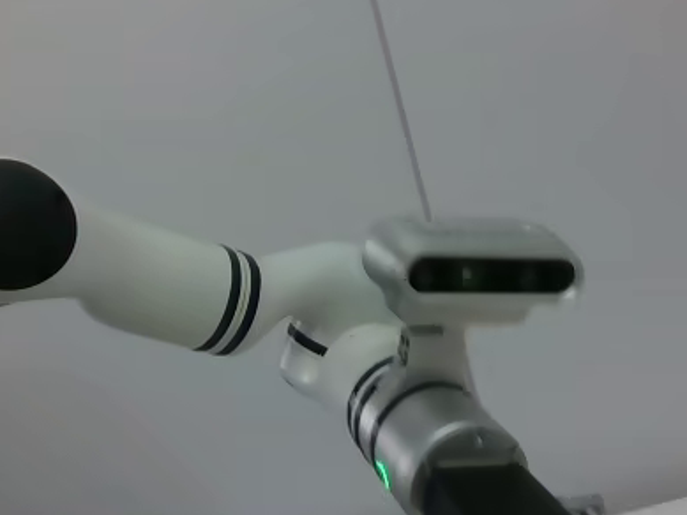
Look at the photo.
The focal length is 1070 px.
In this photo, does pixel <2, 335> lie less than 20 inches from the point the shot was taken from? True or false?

false

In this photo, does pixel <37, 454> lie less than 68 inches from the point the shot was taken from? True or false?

true

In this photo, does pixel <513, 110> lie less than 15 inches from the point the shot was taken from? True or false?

false

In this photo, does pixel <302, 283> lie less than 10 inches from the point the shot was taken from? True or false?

false

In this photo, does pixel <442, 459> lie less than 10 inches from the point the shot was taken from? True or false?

false

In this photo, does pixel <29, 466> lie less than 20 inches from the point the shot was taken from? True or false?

false

